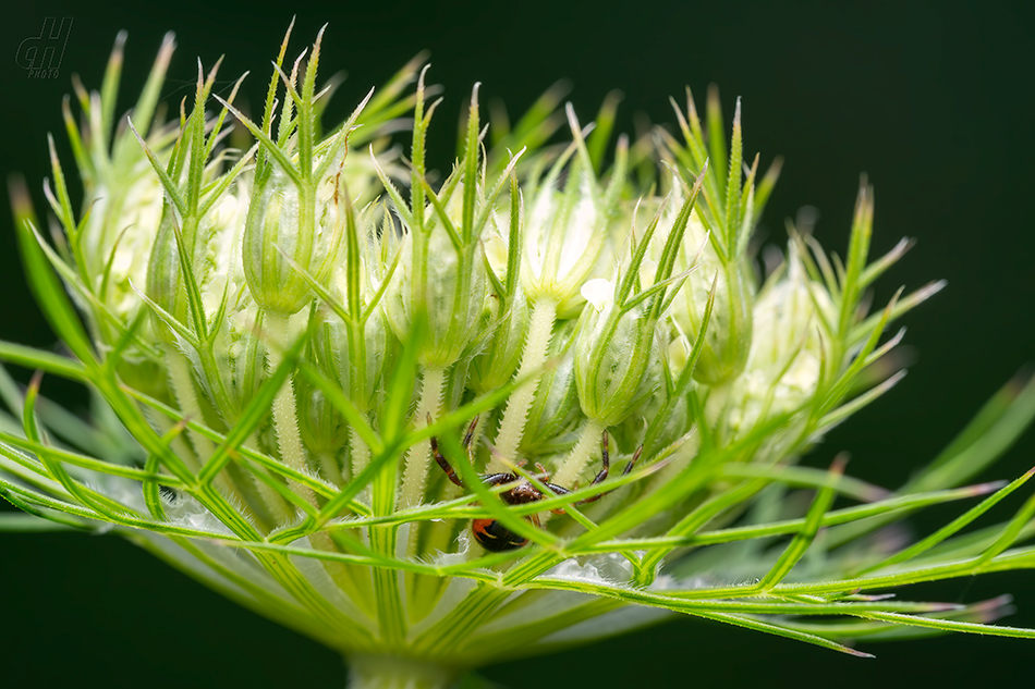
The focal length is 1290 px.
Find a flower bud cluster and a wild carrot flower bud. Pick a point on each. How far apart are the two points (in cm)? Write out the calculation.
Flower bud cluster: at (448, 332), depth ≈ 5.5 cm
Wild carrot flower bud: at (777, 353), depth ≈ 7.0 cm
Gap across the image ≈ 1.7 cm
Depth gap = 7.0 - 5.5 = 1.5 cm
Straight-line distance = sqrt(gap across the image^2 + depth gap^2) = sqrt(1.7^2 + 1.5^2) = 2.3 cm
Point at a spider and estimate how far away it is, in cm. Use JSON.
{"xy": [520, 493], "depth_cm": 6.2}
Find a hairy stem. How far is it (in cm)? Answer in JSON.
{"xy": [530, 388], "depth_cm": 6.0}
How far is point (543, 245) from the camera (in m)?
0.06
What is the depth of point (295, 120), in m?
0.06
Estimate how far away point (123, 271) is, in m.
0.07
